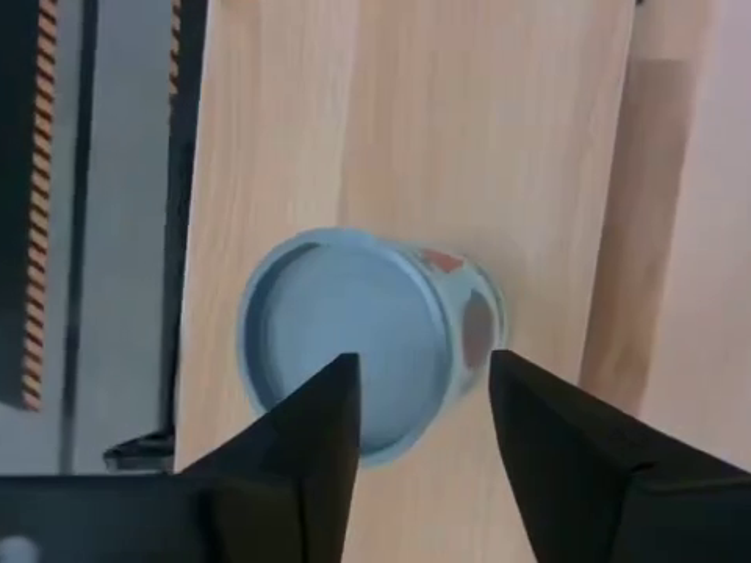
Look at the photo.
[INFO] the can horizontal offset from tool tip (m): left 0.017
[INFO] the can up/down from approach axis (gripper frame) (m): up 0.005
[INFO] fingertips to the can along approach axis (m): 0.037
